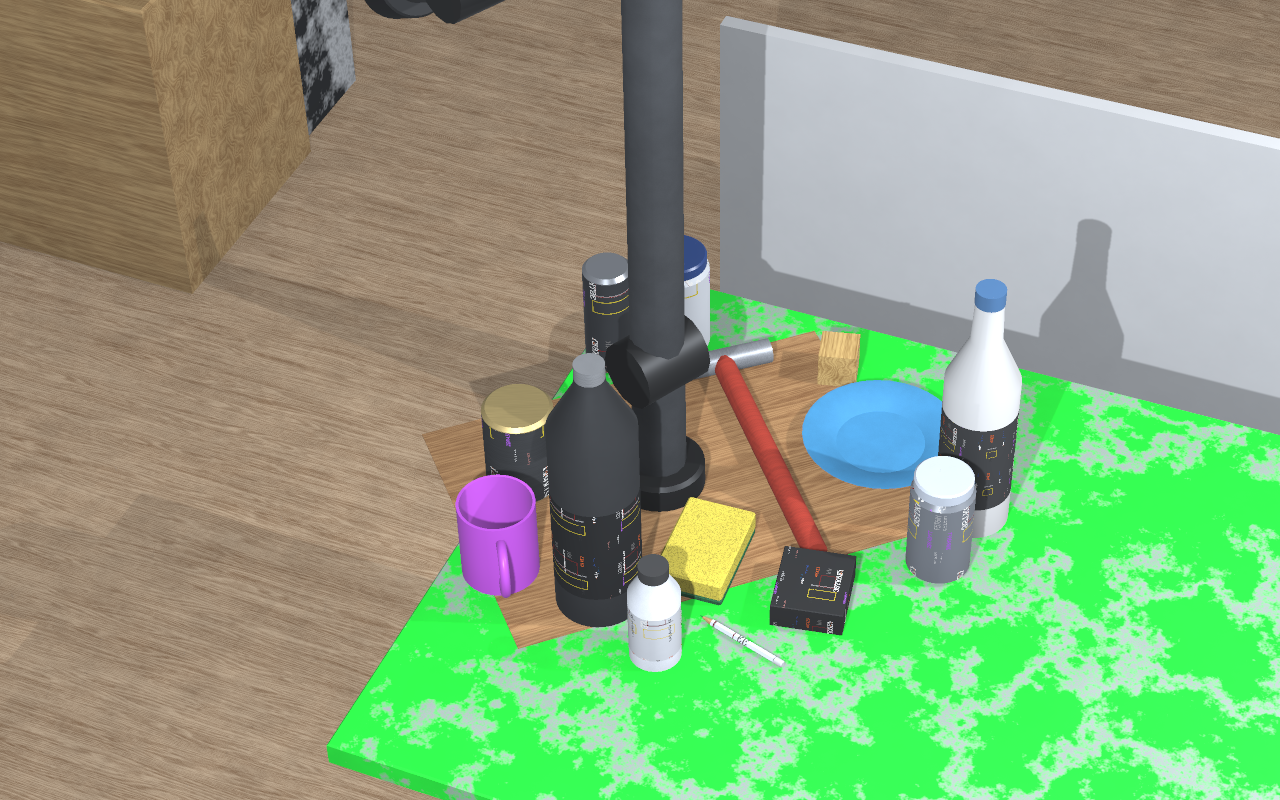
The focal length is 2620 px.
### How far off is the mug located at <498, 534> from whoever took this picture? [feet] No need to be exact. Tell me briefly.
About 8 feet from the camera.

### Give me the depth of the pencil located at <744, 642>. [feet] No need to be exact. Tell me briefly.
8 feet or so.

### how far away is point <145, 602> from the can located at <605, 301>
[feet] No need to be exact. Tell me briefly.
About 3 feet apart.

### How far back from the lens is the can located at <605, 301>? [feet] No need to be exact. Tell me briefly.
It's about 9 feet away.

